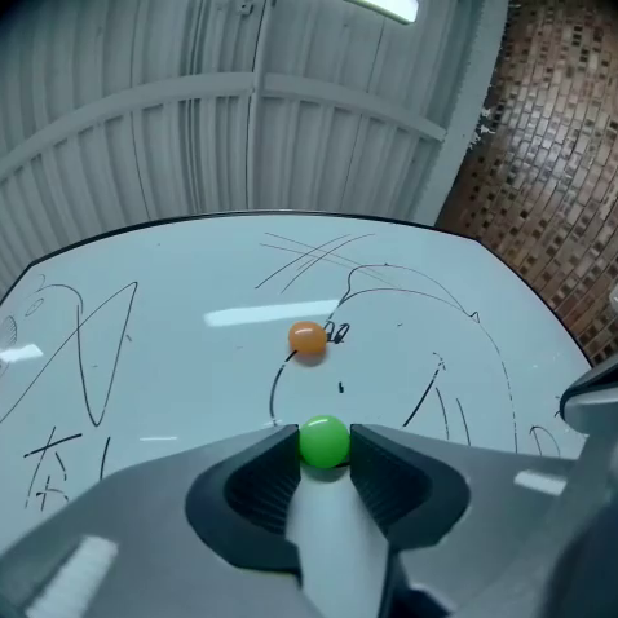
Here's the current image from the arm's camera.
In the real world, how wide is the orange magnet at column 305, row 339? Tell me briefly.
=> Maybe 2.8 centimeters.
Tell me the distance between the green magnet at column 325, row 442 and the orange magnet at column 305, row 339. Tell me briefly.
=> approx 7.2 centimeters
